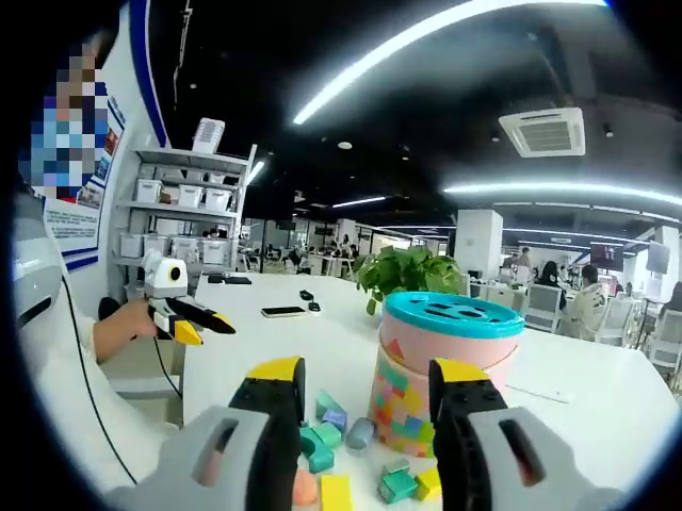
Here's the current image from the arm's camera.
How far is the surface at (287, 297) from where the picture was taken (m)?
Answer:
Approximately 1.04 m
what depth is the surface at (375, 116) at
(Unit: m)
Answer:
Approximately 2.38 m
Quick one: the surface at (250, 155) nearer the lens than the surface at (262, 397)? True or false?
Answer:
False
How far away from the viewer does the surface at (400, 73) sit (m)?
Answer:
Approximately 1.58 m
